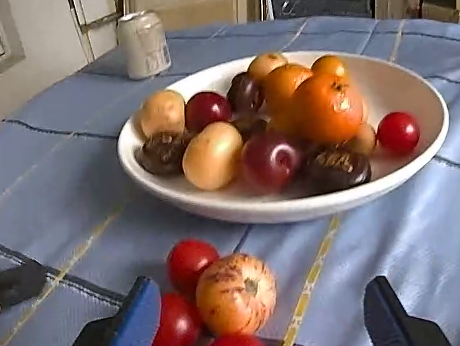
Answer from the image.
**Pushing the orange at (328, 106) from its left side in the image, would it travel toward the edge or the middle of the photo?**
the edge

**Where would you grab the orange at (328, 106), its right or left side, to pull it in toward the middle of the image?**
left

